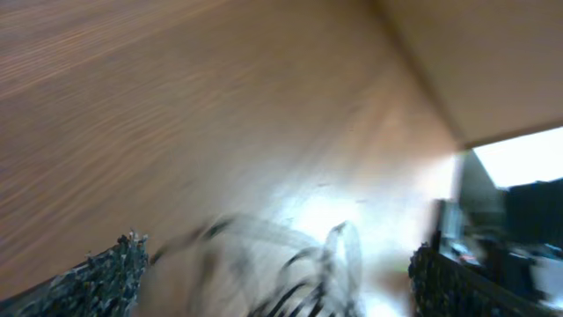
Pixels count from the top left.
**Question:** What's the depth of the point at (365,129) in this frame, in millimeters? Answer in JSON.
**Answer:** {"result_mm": 548}

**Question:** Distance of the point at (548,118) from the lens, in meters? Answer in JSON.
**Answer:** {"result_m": 0.767}

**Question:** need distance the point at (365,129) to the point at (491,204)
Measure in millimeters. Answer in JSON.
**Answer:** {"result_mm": 2796}

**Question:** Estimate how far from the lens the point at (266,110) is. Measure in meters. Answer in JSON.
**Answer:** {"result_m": 0.399}

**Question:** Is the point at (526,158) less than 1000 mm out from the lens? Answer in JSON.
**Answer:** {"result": false}

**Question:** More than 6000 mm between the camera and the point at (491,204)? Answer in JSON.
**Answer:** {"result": false}

